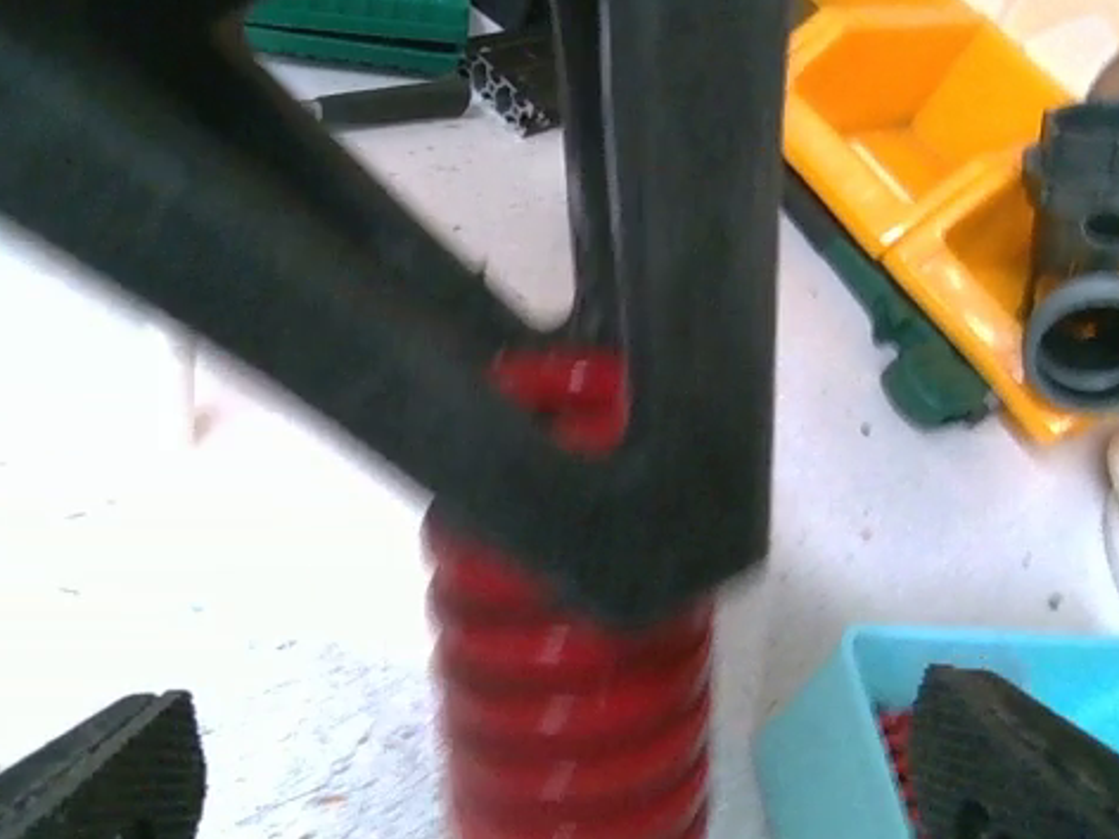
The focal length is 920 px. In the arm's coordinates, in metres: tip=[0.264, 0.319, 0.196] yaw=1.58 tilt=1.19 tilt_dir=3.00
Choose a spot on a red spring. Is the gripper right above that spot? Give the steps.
Red spring: pixel (572, 719)
Going straight down, the gripper lands at: (540, 726)
Error right in the image ≈ 0.002 m
Error up in the image ≈ -0.001 m
Image right, in the arm's axes = (cos(yaw), sin(yaw)) = (cos(1.58), sin(1.58)) = (-0.009, 1.000)
Image up, in the arm's axes = (-sin(yaw), cos(yaw)) = (-1.000, -0.009)
Move = error right * image right + error up * image up = 0.002 * (-0.009, 1.000) + (-0.001) * (-1.000, -0.009) = (0.001, 0.002) m
Target = tip + move = (0.264, 0.319) + (0.001, 0.002) = (0.265, 0.321) m
Length of the move = sqrt(0.001^2 + 0.002^2) = 0.002 m
Lined up (within 0.02 m)? 0.002 < 0.02, so yes
